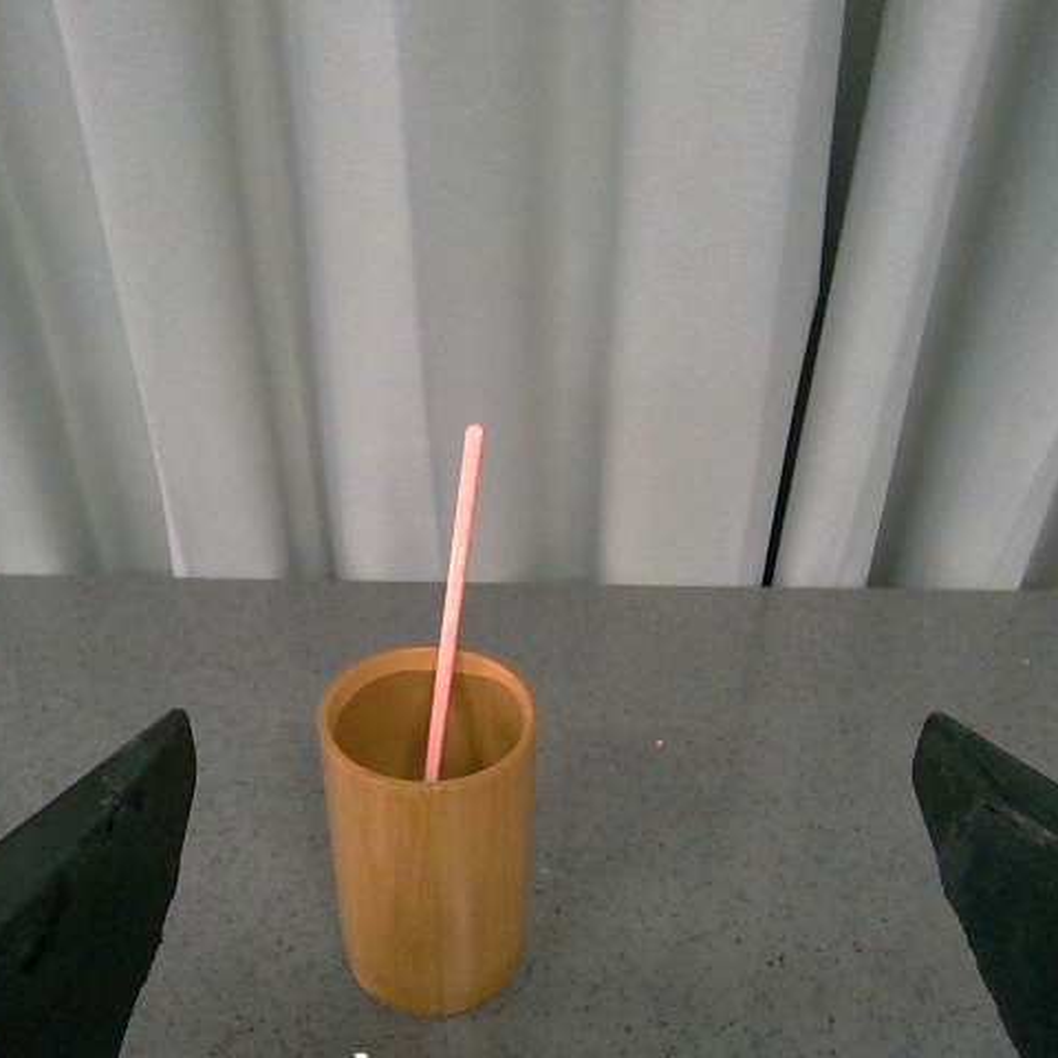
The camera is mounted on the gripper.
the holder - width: 8 cm.
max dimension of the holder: 15 cm.
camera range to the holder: 32 cm.
